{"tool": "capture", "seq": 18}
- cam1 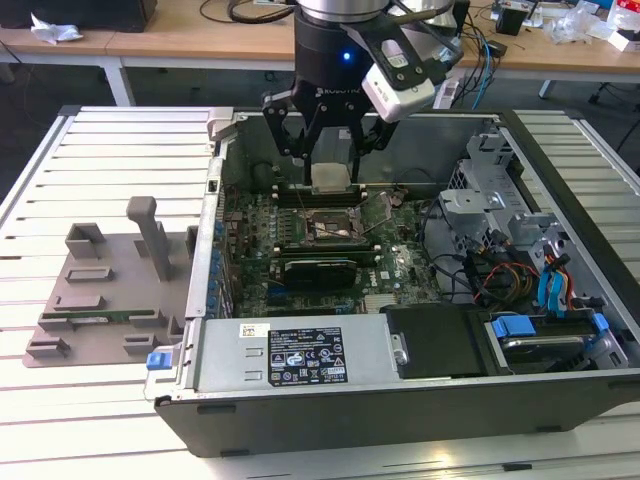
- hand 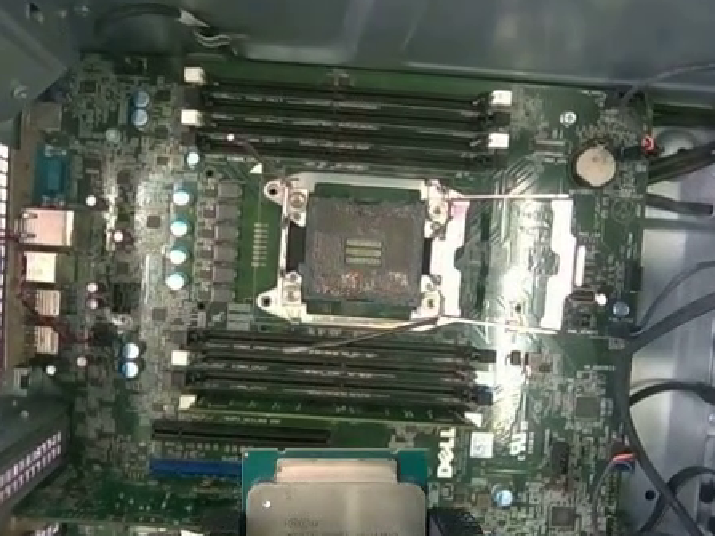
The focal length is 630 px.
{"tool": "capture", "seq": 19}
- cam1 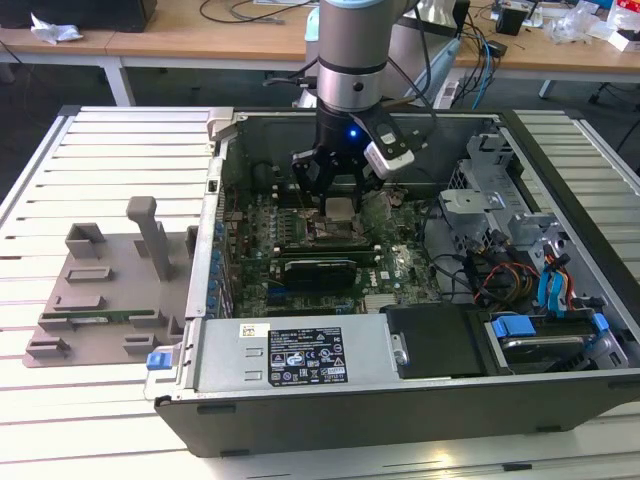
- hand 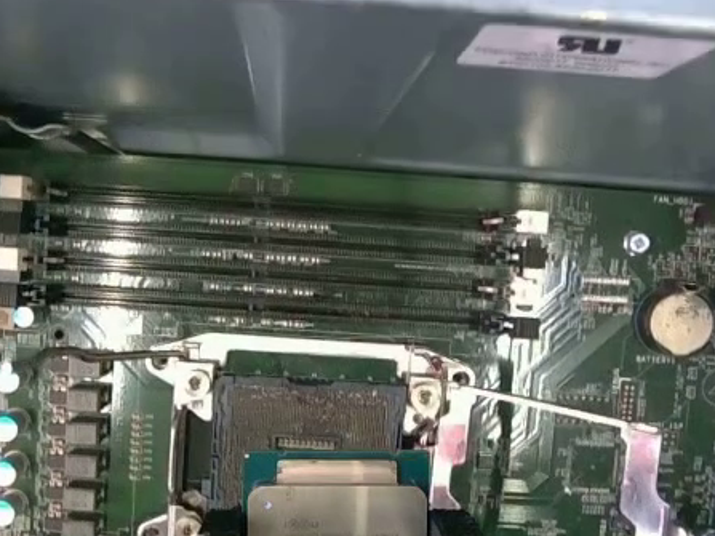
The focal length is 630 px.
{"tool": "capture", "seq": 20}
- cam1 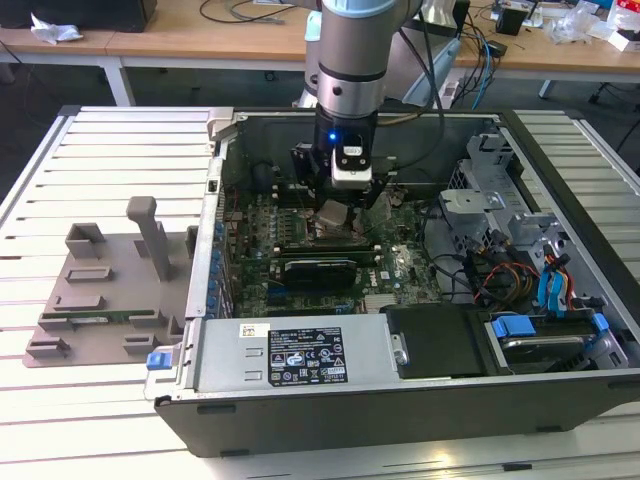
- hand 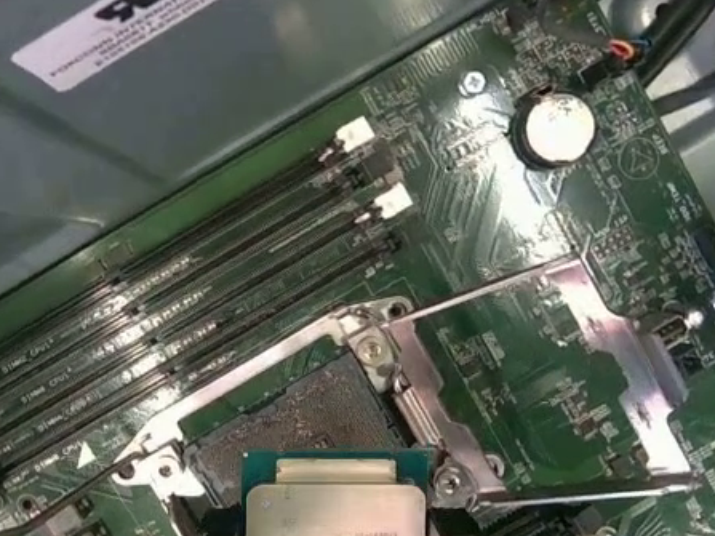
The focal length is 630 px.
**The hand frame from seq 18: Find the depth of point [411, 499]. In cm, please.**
~15 cm.

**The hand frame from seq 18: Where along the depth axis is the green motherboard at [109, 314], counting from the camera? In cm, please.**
~31 cm.

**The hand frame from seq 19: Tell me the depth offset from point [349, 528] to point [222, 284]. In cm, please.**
~5 cm.

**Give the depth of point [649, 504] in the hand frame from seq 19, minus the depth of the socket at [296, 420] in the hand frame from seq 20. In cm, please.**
-3 cm.

